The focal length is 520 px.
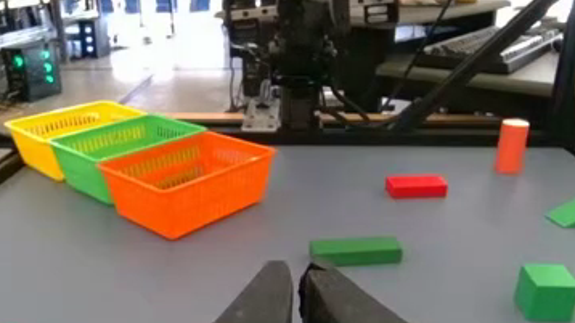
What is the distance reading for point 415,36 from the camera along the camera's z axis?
104.3 cm

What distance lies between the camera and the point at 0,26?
3.87m

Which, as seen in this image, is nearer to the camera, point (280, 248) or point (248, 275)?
point (248, 275)

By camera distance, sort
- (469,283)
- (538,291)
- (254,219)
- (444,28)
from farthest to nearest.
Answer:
(444,28) → (254,219) → (469,283) → (538,291)

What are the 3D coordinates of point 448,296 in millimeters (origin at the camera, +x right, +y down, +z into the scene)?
(121, 101, 393)

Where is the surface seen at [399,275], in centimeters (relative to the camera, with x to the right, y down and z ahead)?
(8.9, 9.2, 42.1)

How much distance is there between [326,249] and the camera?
1.438ft

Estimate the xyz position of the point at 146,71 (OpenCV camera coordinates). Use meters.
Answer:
(-1.186, -0.754, 4.373)

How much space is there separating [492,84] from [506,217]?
369 millimetres

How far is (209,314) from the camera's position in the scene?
367 mm

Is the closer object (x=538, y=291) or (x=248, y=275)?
(x=538, y=291)

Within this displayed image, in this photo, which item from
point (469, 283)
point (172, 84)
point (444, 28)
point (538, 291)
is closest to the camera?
point (538, 291)

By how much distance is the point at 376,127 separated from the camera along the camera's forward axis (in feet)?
2.43

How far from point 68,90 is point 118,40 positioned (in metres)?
0.84

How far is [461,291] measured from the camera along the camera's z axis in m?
0.40

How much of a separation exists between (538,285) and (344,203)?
0.23 m

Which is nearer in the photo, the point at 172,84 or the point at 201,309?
the point at 201,309

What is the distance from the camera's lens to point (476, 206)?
0.55 m

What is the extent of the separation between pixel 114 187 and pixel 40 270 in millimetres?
106

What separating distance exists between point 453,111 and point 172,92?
3106 mm

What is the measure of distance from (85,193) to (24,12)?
13.210ft

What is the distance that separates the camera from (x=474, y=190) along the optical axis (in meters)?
0.58

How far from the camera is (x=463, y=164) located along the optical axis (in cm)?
66.2
